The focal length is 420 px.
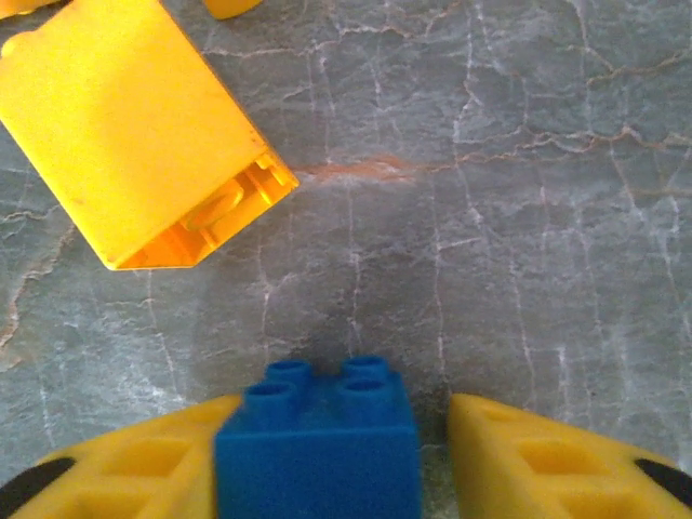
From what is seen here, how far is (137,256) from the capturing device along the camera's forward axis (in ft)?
0.235

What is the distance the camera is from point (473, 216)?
0.094 metres

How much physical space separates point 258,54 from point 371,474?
9.0cm

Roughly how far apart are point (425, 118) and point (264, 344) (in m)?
0.063

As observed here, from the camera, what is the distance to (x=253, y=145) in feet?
0.213

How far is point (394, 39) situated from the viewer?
95 millimetres

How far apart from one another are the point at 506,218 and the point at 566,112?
27 mm

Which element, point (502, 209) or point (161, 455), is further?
point (502, 209)

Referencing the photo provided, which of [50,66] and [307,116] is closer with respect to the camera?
[50,66]

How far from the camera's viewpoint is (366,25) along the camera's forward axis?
0.096 m

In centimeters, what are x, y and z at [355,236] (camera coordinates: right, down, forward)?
(0.1, -0.4, 9.5)

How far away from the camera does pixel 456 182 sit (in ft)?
0.309

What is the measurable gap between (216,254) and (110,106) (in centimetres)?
3.9

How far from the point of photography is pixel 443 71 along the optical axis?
3.73 inches

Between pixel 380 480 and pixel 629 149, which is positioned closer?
pixel 380 480

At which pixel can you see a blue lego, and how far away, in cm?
[319, 443], 6.7 cm

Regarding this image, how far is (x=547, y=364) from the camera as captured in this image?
0.305 ft

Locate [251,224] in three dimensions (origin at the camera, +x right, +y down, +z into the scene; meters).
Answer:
(-0.023, -0.007, 0.096)
